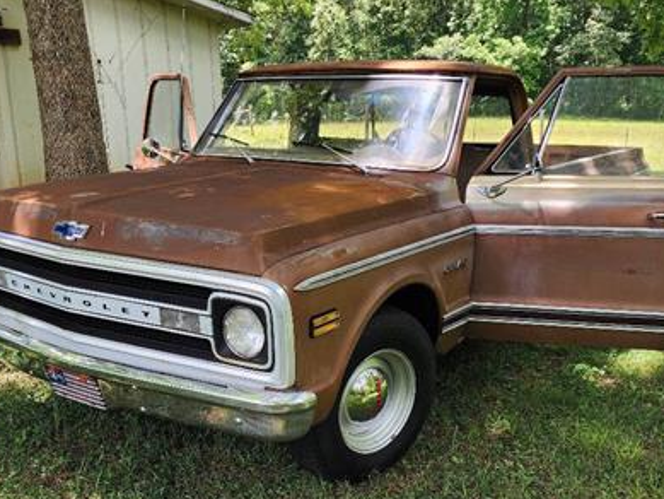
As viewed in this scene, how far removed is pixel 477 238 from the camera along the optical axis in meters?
3.71

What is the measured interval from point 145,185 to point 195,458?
4.39 feet

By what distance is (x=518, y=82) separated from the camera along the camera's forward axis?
4755 mm

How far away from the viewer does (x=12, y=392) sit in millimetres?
4157

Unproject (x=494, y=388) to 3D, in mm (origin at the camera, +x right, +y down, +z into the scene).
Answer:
(974, 838, 4221)

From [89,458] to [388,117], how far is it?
2.34 meters

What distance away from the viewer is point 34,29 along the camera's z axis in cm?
583

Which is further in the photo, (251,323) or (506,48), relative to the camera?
(506,48)

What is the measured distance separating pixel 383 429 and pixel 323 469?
0.40m

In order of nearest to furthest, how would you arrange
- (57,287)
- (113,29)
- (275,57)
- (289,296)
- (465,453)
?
1. (289,296)
2. (57,287)
3. (465,453)
4. (113,29)
5. (275,57)

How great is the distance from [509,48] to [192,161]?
3013cm

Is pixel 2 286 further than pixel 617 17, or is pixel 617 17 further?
pixel 617 17

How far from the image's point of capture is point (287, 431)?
249 centimetres

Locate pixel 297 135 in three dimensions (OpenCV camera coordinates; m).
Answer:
(-0.20, -0.65, 4.15)

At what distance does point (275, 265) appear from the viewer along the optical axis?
8.27 ft

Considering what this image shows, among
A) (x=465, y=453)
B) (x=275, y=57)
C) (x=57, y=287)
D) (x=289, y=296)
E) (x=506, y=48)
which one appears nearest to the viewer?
(x=289, y=296)

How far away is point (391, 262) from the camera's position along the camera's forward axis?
9.93ft

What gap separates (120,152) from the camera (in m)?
9.34

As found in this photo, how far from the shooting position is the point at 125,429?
144 inches

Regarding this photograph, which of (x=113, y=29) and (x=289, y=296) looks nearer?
(x=289, y=296)

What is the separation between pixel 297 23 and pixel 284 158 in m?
38.3

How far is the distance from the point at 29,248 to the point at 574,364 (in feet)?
11.0

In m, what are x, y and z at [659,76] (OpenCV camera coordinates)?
(1.65, -0.87, 3.65)
